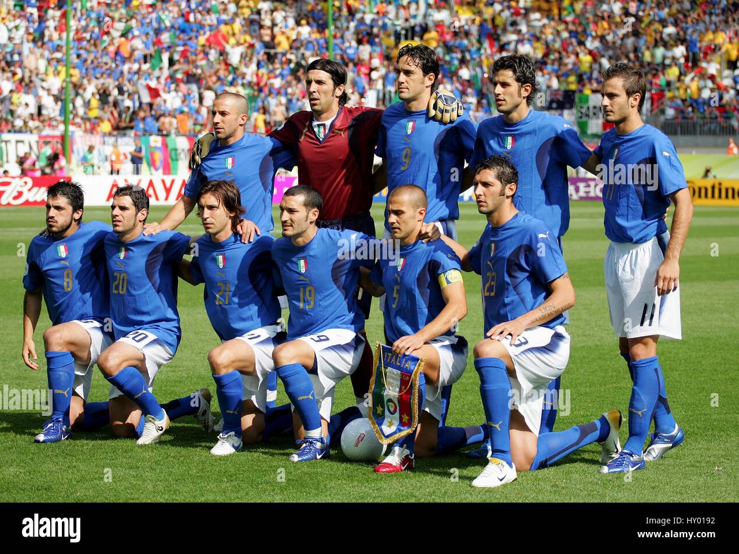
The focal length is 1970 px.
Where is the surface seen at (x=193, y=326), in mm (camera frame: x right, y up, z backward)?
(-1877, -523, -20952)

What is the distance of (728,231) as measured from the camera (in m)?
39.2

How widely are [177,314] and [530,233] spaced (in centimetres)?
334

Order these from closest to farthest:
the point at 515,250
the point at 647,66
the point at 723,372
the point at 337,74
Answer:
the point at 515,250 < the point at 337,74 < the point at 723,372 < the point at 647,66

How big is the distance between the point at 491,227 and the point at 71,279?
3.37 meters

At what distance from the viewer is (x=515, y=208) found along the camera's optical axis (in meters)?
11.5

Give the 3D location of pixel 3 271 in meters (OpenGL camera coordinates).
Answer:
(-5.31, 0.08, -28.50)

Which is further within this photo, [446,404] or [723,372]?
[723,372]

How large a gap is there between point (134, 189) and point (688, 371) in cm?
550

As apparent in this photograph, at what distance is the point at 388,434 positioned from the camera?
36.3ft

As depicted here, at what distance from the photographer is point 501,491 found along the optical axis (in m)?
9.91

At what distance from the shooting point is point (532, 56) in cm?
6719

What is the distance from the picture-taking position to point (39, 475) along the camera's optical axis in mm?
10679

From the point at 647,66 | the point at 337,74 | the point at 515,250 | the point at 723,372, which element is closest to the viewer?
the point at 515,250

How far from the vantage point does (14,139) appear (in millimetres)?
51246

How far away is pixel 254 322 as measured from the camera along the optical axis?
12.5 m

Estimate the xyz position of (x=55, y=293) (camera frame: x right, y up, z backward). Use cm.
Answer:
(-210, -11, -1316)

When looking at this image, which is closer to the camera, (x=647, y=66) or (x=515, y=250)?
(x=515, y=250)

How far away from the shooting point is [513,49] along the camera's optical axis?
67.6 m

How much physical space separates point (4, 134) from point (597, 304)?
29.9m

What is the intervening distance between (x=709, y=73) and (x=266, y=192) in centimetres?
4988

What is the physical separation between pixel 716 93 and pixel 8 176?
2248cm
